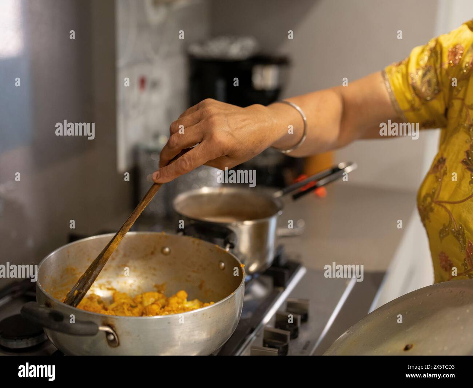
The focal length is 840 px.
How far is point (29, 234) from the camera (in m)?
1.368
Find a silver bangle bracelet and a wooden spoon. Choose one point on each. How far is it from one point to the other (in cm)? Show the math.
Silver bangle bracelet: pixel (304, 127), depth ≈ 123.5 cm
Wooden spoon: pixel (110, 247), depth ≈ 104.3 cm
Offset across the image ≈ 30.4 cm
Depth offset = 123.5 - 104.3 = 19.2 cm
Straight-line distance = √(offset across the image² + depth offset²) = √(30.4² + 19.2²) = 36.0 cm
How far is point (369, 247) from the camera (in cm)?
157.9
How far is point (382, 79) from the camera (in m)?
1.270
